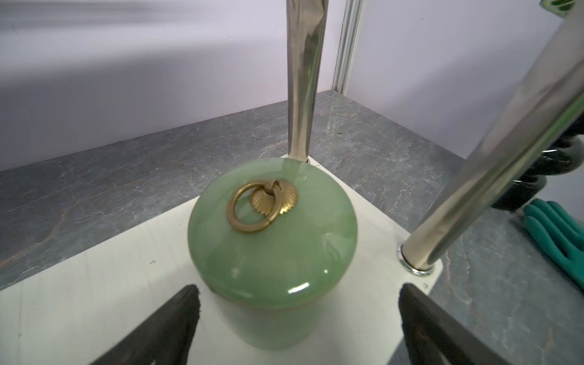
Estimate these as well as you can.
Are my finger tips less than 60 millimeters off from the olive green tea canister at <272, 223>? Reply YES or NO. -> YES.
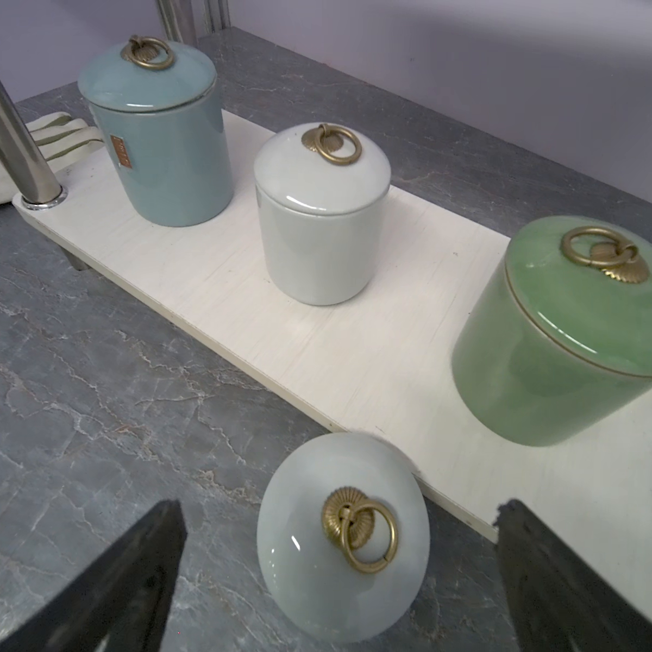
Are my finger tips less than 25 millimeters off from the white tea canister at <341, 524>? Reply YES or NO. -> NO.
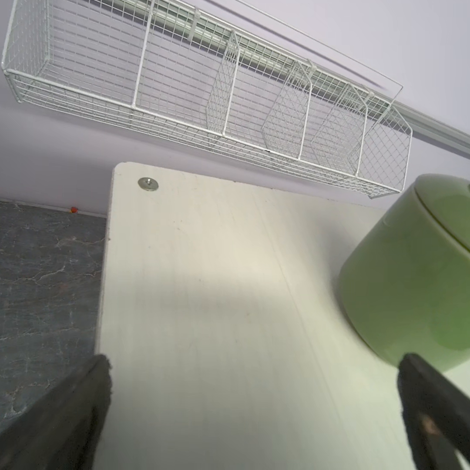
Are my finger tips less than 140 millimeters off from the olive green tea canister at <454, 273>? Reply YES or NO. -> YES.
